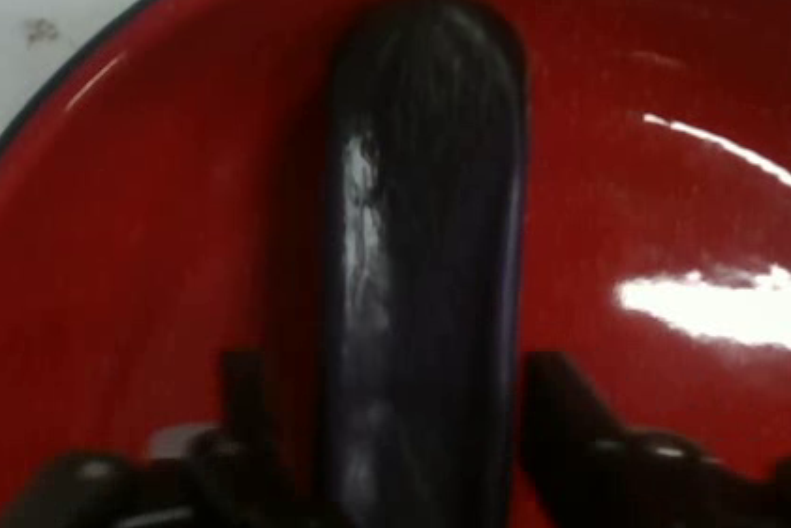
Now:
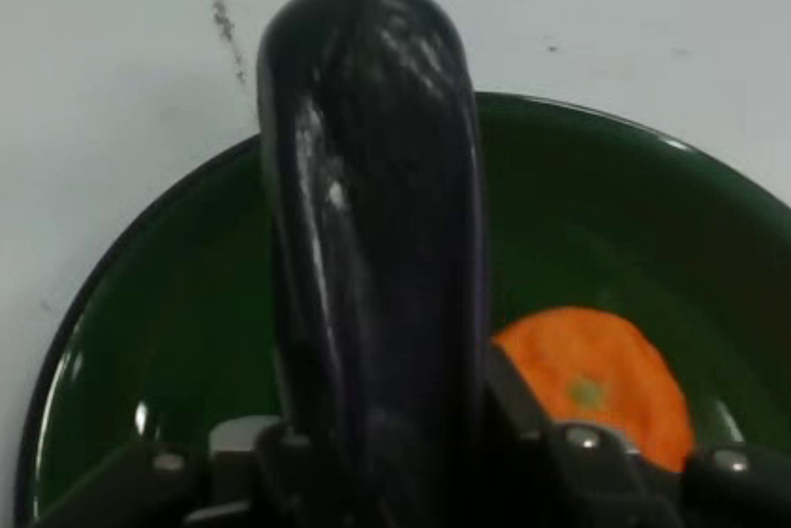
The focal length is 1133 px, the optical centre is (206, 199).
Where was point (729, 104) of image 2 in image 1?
out of view
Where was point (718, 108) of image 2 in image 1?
out of view
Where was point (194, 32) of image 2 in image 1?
out of view
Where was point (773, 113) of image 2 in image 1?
out of view
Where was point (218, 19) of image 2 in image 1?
out of view
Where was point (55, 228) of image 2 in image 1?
out of view
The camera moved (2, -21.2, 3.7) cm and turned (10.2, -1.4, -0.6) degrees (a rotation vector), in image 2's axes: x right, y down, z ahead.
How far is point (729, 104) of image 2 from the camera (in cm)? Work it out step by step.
Match in image 1: out of view, so can't triangulate
Estimated depth ≈ 35.0 cm
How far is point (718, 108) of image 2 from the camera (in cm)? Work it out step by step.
Match in image 1: out of view, so can't triangulate
Estimated depth ≈ 34.9 cm
